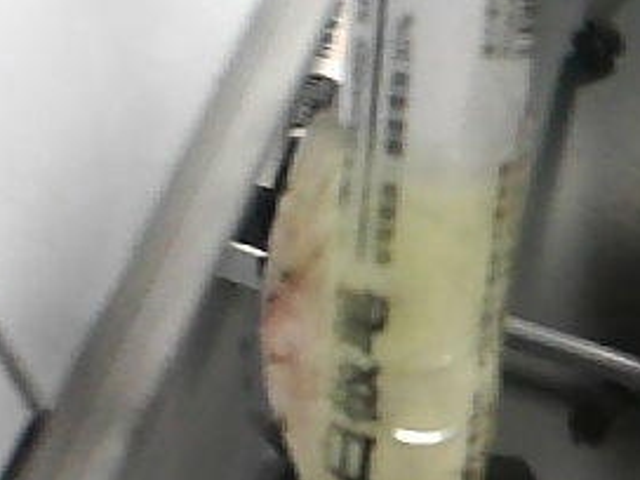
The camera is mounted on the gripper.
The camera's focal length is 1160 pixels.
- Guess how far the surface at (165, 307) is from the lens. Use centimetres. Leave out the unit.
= 24.7
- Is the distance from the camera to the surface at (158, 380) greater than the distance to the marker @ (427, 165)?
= yes
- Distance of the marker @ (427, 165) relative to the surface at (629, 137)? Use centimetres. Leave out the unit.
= 134.3
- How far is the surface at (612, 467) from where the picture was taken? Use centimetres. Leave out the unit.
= 114.8
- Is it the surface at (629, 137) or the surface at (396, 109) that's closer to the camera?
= surface at (396, 109)
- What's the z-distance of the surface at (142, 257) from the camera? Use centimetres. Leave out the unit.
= 24.8
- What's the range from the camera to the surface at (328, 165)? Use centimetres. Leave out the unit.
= 9.4
